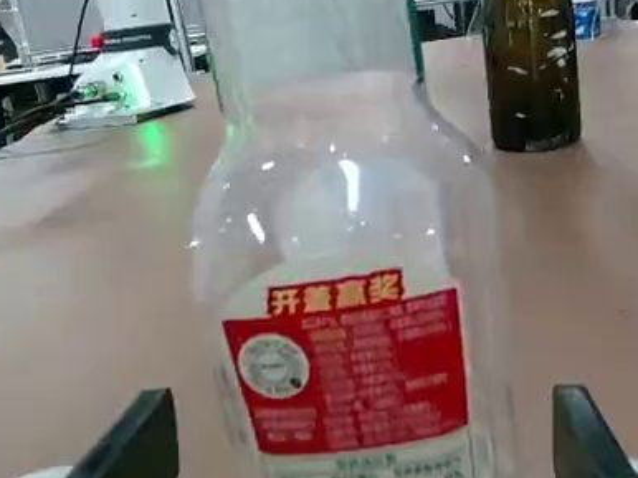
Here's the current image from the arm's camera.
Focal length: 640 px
To touch the drink at pixel (346, 285), the robot must shift its gripper 0.1 centimeters left, 4.0 centimeters up and 4.3 centimeters back.
